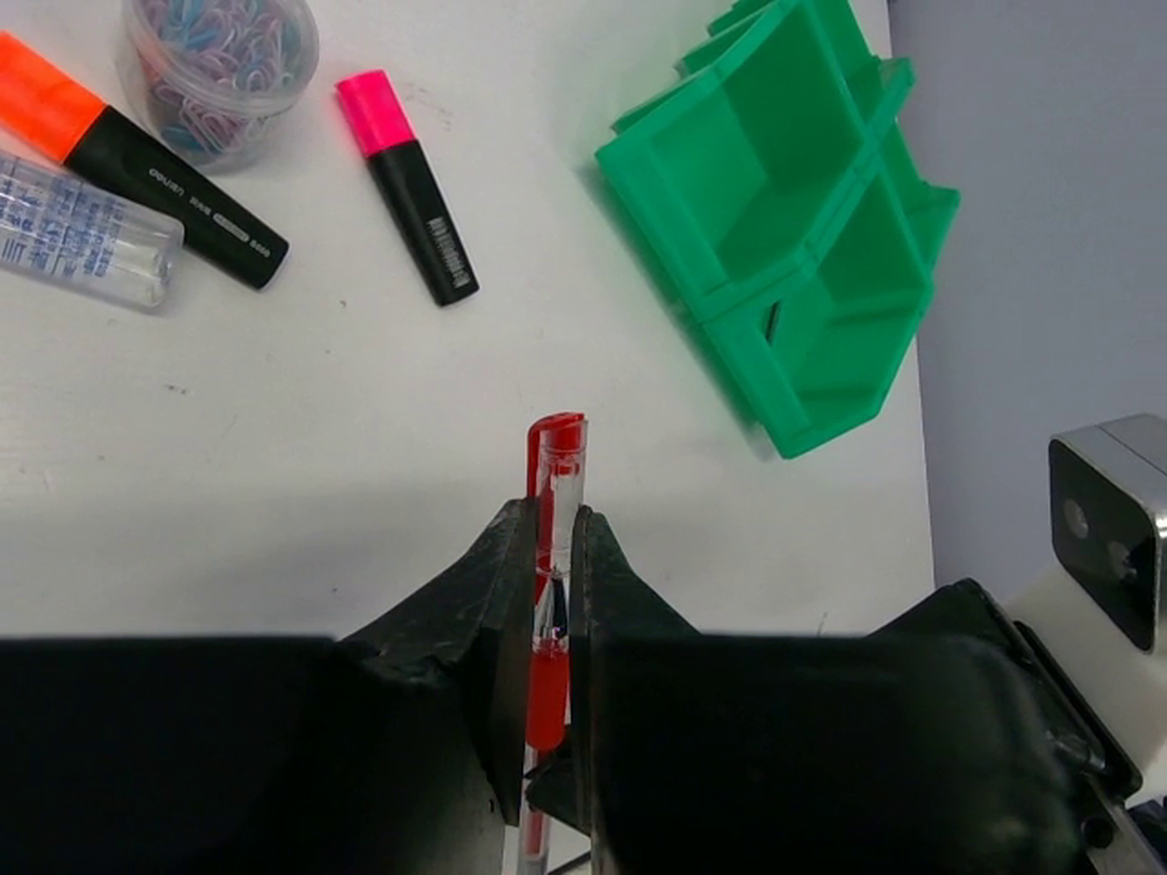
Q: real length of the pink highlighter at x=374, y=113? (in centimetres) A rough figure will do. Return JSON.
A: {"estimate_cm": 10}
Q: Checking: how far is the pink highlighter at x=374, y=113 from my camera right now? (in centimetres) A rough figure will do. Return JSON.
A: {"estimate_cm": 31}
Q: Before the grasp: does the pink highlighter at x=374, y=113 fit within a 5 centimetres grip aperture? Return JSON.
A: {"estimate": true}
